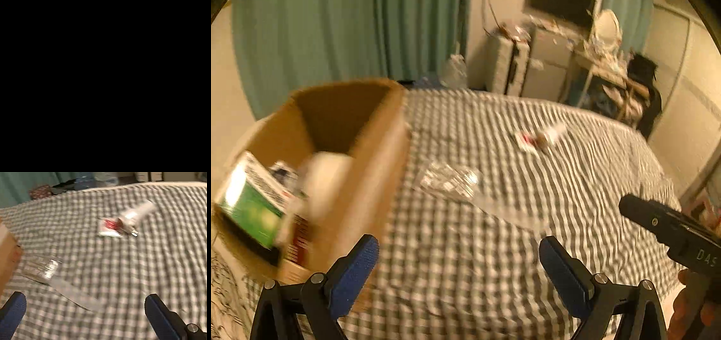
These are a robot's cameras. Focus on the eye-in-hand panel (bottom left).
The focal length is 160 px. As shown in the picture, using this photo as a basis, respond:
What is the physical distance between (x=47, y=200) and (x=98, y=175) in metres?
1.146

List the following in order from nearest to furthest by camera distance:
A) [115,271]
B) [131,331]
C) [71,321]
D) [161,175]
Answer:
[131,331], [71,321], [115,271], [161,175]

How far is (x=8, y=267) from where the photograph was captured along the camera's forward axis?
0.332 metres

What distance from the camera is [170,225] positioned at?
1.114ft

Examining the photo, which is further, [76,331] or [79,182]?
[79,182]

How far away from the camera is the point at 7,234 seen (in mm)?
321

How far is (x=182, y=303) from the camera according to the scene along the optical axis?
0.239 metres

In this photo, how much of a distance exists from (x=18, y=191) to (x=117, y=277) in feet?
4.604

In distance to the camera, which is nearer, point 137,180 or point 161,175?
point 161,175

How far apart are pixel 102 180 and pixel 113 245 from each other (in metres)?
1.325

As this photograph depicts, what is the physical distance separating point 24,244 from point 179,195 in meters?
0.459

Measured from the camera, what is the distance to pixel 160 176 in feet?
4.876

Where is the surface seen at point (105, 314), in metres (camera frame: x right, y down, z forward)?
(0.006, 0.099, 0.255)

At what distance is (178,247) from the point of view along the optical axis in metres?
0.308

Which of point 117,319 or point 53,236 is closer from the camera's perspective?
point 117,319

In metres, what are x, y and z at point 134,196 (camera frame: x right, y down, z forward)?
(0.088, -0.166, 0.414)

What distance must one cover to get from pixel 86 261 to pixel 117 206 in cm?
18.2

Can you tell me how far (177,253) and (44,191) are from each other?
176.4 centimetres

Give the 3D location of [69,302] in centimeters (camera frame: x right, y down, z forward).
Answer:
(-6.3, 8.9, 28.0)

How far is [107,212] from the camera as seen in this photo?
41.1 centimetres

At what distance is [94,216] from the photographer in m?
0.412

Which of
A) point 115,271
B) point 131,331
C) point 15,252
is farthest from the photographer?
point 15,252

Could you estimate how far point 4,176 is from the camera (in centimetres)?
104.7
